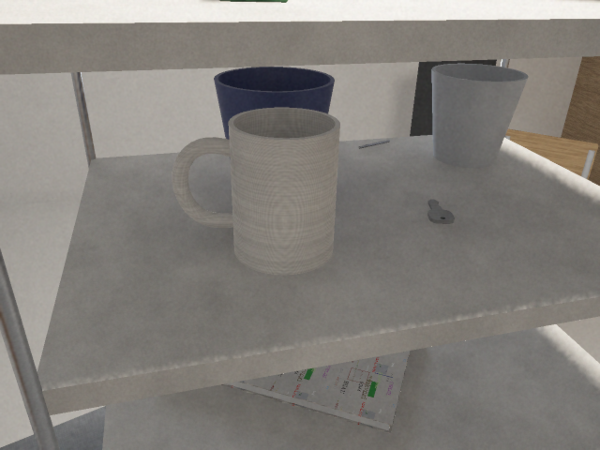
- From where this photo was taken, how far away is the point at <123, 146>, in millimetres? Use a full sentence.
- The point at <123, 146> has a depth from the camera of 3586 mm.
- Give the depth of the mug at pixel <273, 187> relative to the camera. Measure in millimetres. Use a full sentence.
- Along the camera's viewing axis, the mug at pixel <273, 187> is 286 mm out.
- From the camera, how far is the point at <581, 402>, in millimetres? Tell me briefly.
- The depth of the point at <581, 402> is 428 mm.
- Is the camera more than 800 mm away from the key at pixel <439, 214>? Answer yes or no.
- no
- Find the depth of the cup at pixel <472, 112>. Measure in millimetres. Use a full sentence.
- In camera coordinates, the cup at pixel <472, 112> has a depth of 449 mm.
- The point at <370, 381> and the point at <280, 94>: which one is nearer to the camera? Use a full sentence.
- Looking at the point at <370, 381> and the point at <280, 94>, the camera sits closer to the point at <280, 94>.
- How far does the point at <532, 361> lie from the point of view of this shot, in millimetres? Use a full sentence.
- The z-distance from the camera to the point at <532, 361> is 471 mm.
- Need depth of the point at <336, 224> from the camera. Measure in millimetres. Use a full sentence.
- From the lens, the point at <336, 224> is about 374 mm away.
